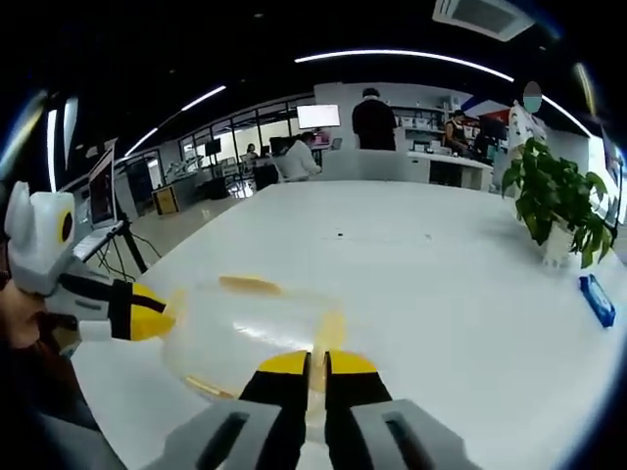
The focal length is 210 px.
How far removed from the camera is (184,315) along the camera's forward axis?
28.8cm

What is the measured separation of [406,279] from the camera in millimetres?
319

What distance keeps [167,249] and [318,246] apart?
2476mm

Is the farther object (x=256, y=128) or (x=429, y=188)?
(x=256, y=128)

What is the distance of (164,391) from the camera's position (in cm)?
16.7

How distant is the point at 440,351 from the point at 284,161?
2.28 m

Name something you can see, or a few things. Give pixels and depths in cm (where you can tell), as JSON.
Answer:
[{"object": "plant", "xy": [558, 206]}, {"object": "container", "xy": [245, 328], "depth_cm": 24.7}, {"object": "laptop", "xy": [103, 196]}, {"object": "yellow latch", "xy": [330, 331]}]

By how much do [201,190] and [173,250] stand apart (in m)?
4.26

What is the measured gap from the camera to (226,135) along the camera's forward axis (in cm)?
435.9

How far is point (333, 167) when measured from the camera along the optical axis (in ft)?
3.20

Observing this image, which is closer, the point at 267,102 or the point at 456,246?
the point at 456,246

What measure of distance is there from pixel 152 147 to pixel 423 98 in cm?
658.6

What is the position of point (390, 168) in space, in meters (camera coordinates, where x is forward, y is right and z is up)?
(0.900, 0.364, 0.401)

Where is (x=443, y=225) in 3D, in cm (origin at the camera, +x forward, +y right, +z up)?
(47.7, 34.4, 6.9)

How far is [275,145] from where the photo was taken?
3972 millimetres

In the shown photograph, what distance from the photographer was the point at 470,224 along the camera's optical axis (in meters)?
0.47

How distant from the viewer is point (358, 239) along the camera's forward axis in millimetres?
452

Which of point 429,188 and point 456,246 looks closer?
point 456,246
